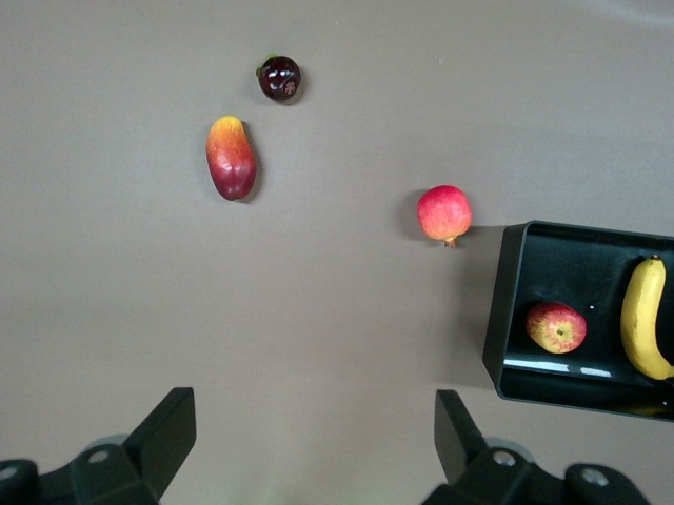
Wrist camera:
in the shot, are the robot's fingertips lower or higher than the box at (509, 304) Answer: Lower
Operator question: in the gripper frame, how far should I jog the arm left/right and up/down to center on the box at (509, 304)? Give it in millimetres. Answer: 236 mm right, 35 mm down
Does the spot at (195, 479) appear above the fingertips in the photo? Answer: No
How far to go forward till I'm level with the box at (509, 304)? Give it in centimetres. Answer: Approx. 38.0 cm
